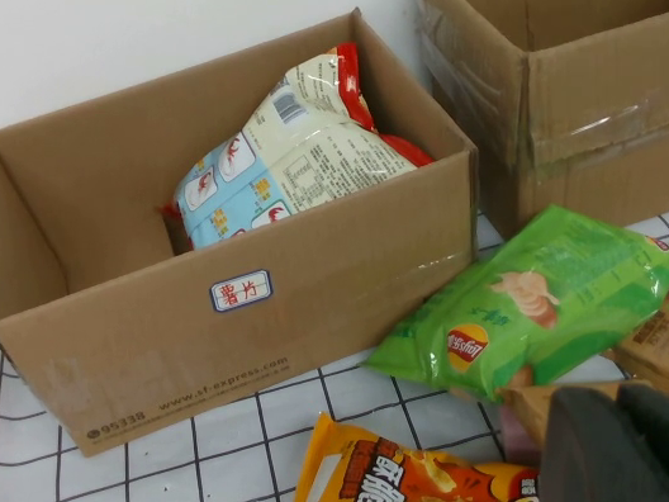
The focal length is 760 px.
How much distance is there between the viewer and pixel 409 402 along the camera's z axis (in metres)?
0.535

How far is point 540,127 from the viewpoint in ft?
1.684

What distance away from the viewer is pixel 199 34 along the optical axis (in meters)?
0.606

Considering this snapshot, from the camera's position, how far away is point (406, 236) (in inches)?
19.73

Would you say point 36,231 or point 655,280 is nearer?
point 655,280

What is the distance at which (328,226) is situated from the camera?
0.471 m

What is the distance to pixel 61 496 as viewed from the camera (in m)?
0.519

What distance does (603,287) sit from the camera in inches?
19.70

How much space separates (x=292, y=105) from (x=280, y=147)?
0.118ft

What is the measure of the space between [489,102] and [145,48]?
26.9 cm

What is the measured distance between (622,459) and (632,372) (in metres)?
0.467

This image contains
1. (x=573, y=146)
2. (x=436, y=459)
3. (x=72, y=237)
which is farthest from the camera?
(x=72, y=237)

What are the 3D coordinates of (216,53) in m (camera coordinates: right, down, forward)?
(-0.096, -0.160, 0.620)

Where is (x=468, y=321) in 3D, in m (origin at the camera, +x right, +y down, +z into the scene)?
(0.082, 0.043, 0.475)

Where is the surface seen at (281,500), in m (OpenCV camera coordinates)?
(-0.034, 0.161, 0.496)

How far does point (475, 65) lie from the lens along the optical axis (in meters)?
0.547

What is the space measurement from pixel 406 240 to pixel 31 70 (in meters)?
0.319

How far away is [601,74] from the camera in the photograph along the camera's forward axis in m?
0.498

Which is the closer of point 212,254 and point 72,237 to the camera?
point 212,254

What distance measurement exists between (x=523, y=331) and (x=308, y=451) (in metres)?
0.158

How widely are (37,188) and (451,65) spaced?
0.344 m

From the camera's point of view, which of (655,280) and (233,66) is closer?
(655,280)

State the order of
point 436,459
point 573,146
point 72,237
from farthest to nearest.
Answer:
point 72,237
point 573,146
point 436,459
